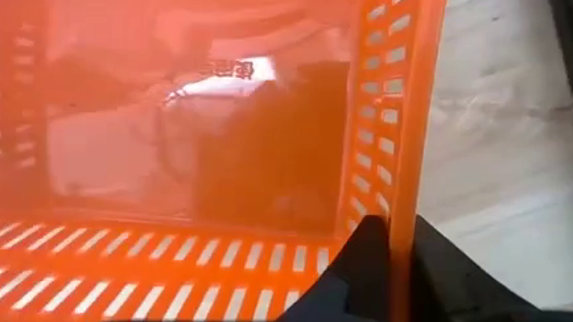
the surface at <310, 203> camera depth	156 mm.
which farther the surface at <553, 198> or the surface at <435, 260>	The surface at <553, 198>.
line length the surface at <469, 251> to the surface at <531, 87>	63 mm.
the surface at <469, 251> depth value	149 mm.
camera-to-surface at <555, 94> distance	138 mm.
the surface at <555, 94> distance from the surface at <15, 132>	191 mm.
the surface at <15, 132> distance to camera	163 mm.
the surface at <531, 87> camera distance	139 mm.
